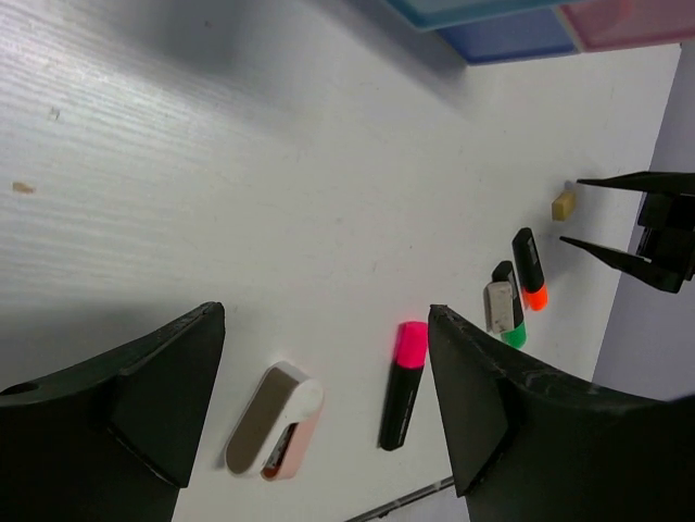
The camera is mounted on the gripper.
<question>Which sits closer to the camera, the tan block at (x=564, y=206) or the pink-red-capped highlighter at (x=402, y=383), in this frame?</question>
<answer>pink-red-capped highlighter</answer>
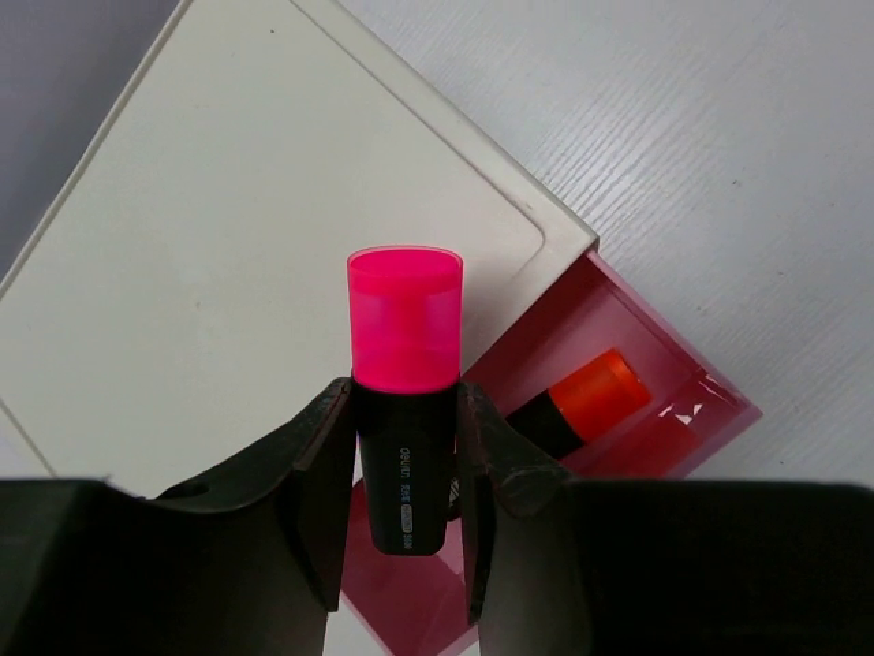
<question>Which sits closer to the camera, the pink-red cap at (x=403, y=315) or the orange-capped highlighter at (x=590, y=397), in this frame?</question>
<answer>pink-red cap</answer>
